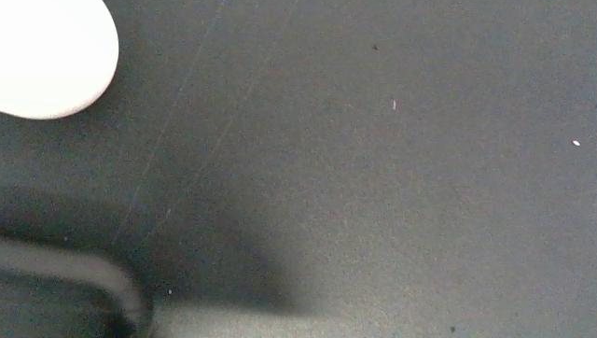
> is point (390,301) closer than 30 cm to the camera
Yes
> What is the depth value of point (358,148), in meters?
I'd say 0.146 m.
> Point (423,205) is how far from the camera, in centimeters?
The camera is 15.3 cm from point (423,205).
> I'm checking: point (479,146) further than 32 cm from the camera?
No
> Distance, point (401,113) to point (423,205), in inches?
Roughly 1.4 in.
